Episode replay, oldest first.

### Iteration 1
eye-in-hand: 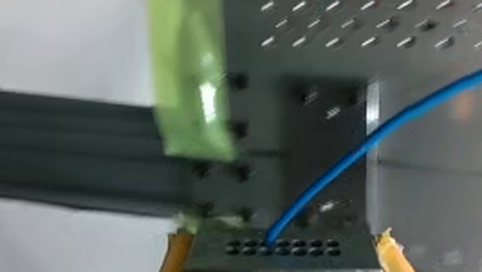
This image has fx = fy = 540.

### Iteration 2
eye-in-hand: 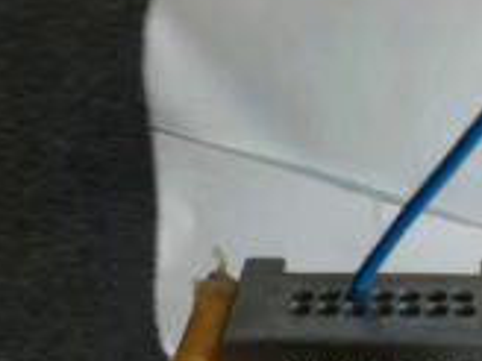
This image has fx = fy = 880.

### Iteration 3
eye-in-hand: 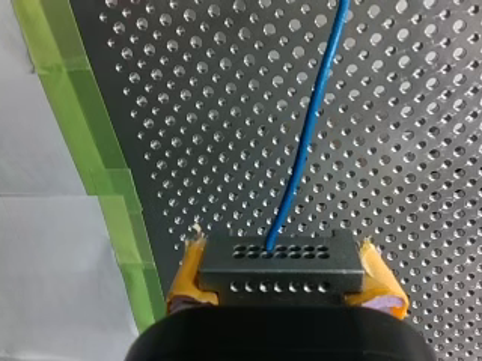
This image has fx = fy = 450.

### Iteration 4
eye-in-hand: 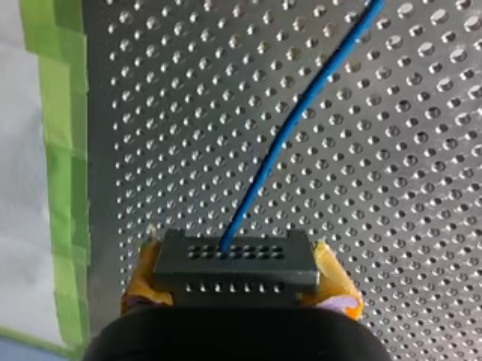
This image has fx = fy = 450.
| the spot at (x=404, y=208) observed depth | 0.363 m |
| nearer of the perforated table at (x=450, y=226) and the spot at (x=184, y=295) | the spot at (x=184, y=295) |
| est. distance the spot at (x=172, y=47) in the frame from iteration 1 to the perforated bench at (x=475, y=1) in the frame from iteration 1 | 0.180 m |
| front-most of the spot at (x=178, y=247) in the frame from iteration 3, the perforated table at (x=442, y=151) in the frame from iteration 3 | the perforated table at (x=442, y=151) in the frame from iteration 3 |
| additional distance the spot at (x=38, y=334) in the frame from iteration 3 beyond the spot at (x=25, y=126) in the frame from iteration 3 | 0.142 m |
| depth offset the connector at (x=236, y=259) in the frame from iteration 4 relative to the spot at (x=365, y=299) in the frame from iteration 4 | -0.316 m |
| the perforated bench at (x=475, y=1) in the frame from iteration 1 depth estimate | 0.281 m |
